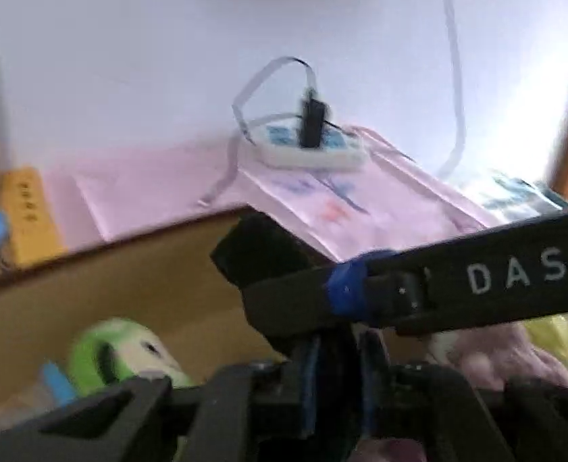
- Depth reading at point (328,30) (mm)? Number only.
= 784
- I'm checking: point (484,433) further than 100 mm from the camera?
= no
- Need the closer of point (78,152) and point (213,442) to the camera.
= point (213,442)
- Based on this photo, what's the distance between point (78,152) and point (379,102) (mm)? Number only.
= 560
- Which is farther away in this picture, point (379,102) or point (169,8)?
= point (379,102)
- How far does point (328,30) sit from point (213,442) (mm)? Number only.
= 802
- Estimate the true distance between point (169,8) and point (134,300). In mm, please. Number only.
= 429
